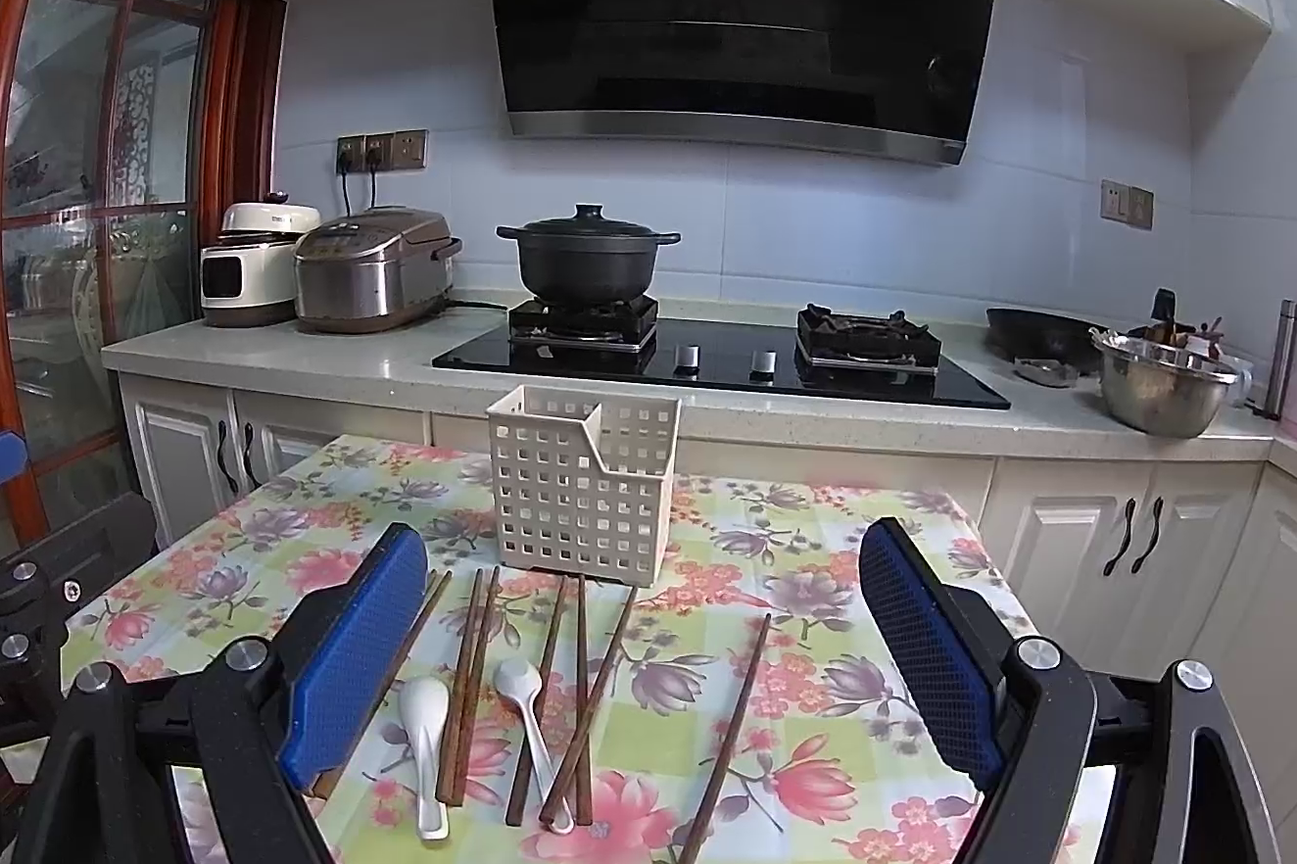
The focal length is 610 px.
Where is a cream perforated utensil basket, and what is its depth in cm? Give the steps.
Position in the image: (583, 467)
Endpoints: (493, 477), (670, 494)
Size in pixels = sqrt((670 - 493)^2 + (494 - 477)^2) = 178 px
True size: about 14.6 cm
Depth = focal length * true size / size in pixels = 610 * 14.6 / 178 = 50.0 cm
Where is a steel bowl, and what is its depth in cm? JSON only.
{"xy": [1155, 388], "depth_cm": 59.3}
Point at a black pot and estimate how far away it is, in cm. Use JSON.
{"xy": [589, 260], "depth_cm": 88.8}
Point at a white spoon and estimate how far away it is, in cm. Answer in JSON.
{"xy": [518, 680], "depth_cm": 34.4}
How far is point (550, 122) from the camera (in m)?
1.11
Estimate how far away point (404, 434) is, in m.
0.77
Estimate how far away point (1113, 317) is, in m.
1.11
